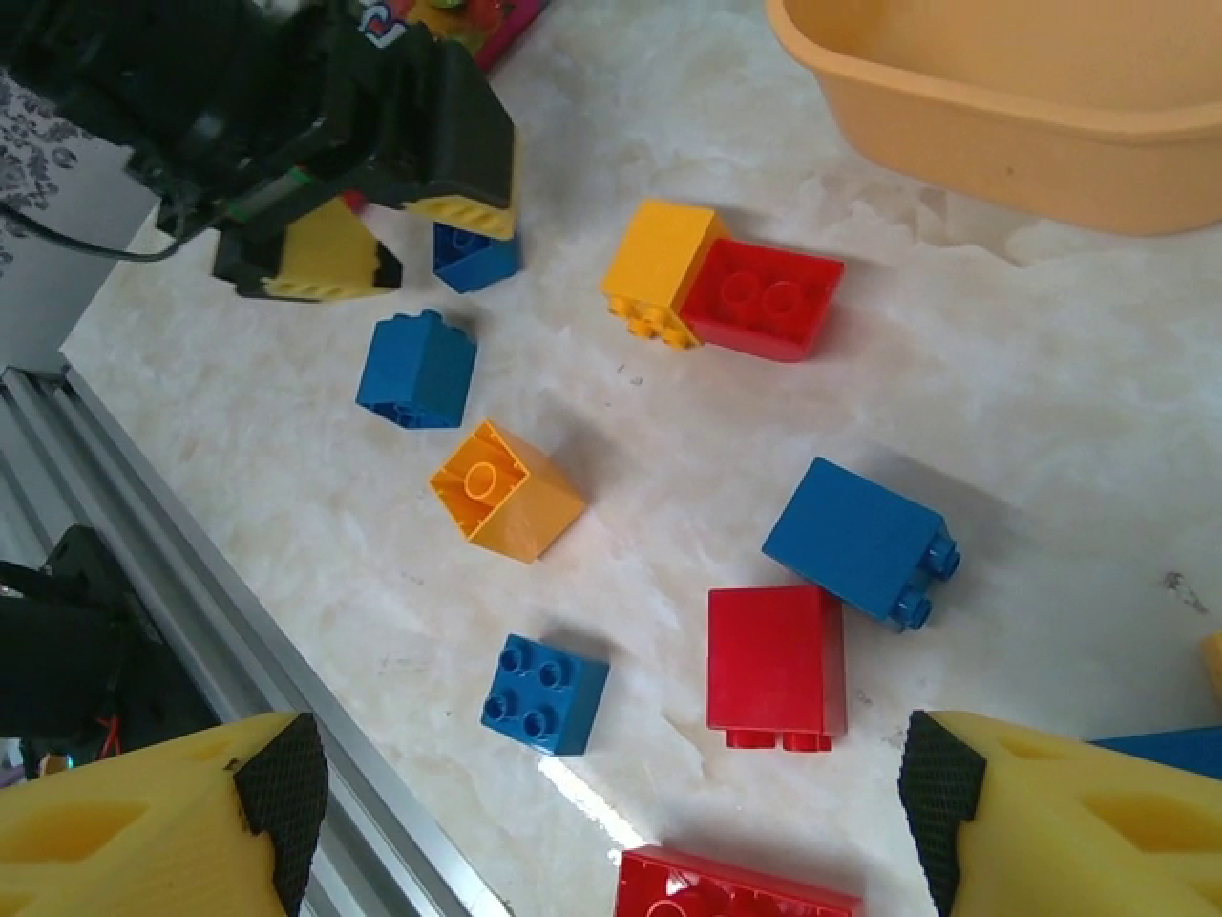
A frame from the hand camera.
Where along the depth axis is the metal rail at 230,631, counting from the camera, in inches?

about 14.3 in

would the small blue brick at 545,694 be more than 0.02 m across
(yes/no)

yes

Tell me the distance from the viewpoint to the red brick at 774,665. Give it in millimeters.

about 200 mm

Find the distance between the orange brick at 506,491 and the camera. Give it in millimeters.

about 254 mm

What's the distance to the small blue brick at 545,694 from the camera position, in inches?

about 9.6 in

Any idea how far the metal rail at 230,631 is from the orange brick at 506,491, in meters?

about 0.198 m

